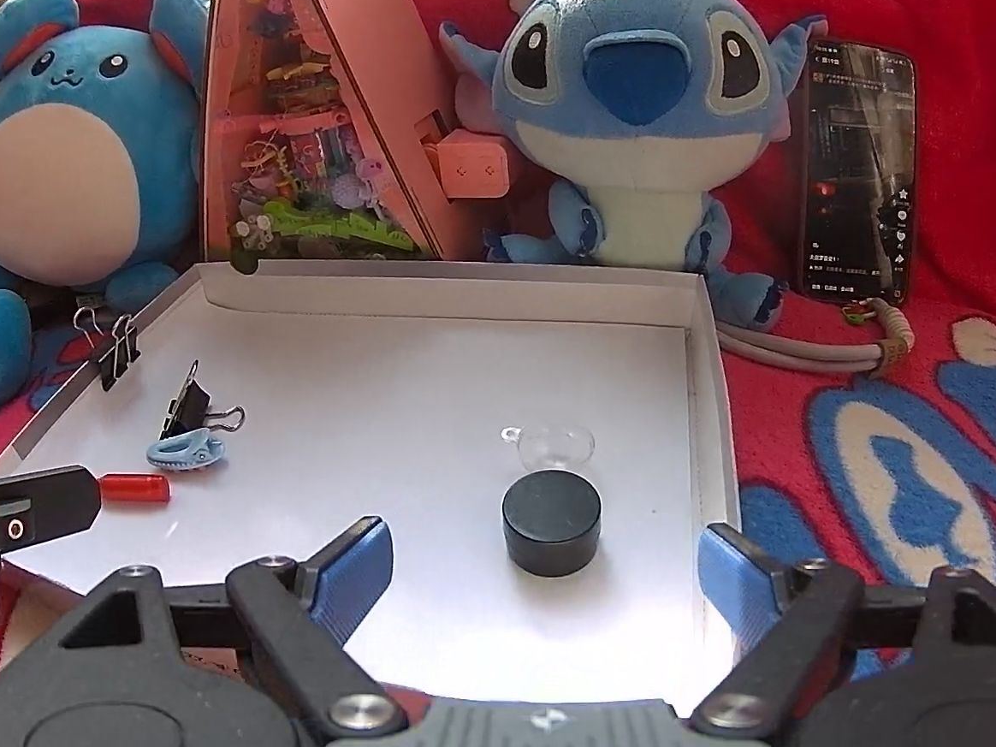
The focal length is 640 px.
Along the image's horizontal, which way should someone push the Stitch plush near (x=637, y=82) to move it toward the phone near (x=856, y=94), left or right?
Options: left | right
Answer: right
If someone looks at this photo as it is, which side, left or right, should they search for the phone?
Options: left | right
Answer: right
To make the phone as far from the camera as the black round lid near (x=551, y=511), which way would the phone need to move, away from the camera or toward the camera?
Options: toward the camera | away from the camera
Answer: toward the camera
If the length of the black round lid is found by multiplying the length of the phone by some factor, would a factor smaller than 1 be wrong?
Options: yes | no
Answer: no
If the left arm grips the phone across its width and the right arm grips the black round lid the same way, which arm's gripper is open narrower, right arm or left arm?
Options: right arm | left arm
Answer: right arm
